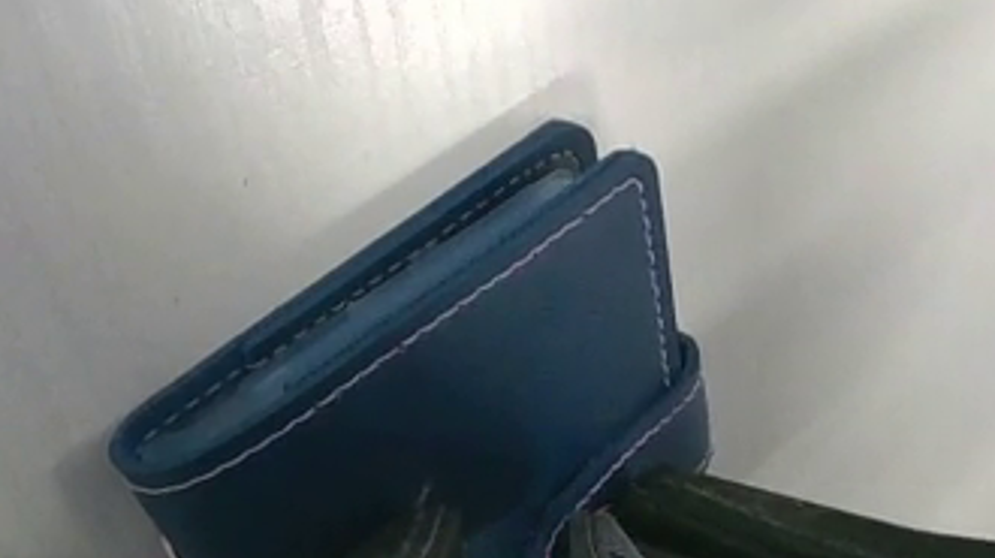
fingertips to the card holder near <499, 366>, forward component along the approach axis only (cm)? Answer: Roughly 1.9cm ahead of the tips.
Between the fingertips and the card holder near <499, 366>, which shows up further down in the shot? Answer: The fingertips are further down in the shot.
